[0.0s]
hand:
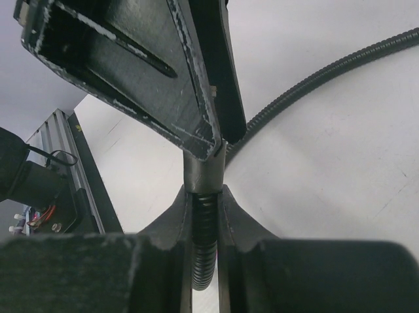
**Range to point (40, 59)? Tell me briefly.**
Point (40, 59) sits 9.6 centimetres from the camera.

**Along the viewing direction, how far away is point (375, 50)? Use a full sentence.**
Relative to the camera, point (375, 50) sits at a depth of 23.9 centimetres.

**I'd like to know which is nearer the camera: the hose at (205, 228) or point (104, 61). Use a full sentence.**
Of point (104, 61) and the hose at (205, 228), the one nearer the lens is point (104, 61).

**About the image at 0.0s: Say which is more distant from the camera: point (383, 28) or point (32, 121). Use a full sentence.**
Of the pair point (383, 28) and point (32, 121), the one farther out is point (32, 121).

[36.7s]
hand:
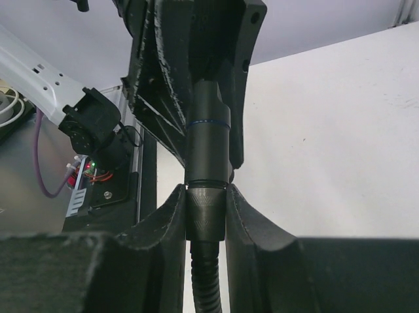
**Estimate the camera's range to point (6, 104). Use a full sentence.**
From the look of it, point (6, 104) is 67.3 centimetres from the camera.

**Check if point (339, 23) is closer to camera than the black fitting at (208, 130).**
Nope.

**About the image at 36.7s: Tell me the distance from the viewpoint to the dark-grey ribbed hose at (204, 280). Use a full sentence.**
The camera's distance to the dark-grey ribbed hose at (204, 280) comes out to 12.4 centimetres.

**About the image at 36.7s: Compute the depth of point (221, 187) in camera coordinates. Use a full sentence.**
The estimated depth of point (221, 187) from the camera is 13.1 centimetres.

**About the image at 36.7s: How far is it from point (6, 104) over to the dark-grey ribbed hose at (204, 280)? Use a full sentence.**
The Euclidean distance from point (6, 104) to the dark-grey ribbed hose at (204, 280) measures 79.7 centimetres.

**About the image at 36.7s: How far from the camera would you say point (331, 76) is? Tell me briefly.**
In camera coordinates, point (331, 76) has a depth of 55.9 centimetres.

